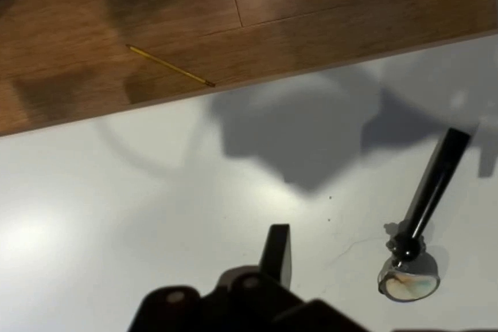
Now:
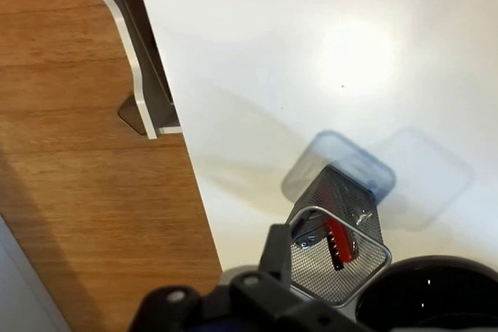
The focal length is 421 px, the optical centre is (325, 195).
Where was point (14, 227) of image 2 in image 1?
out of view
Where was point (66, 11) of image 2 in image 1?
out of view
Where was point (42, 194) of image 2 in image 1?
out of view
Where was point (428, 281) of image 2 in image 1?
out of view
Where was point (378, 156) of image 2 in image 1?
out of view
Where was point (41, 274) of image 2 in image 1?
out of view
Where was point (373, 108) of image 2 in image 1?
out of view
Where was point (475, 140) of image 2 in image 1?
out of view
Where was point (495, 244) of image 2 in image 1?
out of view
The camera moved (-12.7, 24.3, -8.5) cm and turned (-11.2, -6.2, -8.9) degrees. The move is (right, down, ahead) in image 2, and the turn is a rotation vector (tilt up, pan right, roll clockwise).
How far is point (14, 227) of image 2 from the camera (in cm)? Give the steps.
In image 1: out of view, so can't triangulate
Depth ≈ 160.2 cm
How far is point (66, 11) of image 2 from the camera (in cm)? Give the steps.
In image 1: out of view, so can't triangulate
Depth ≈ 115.9 cm
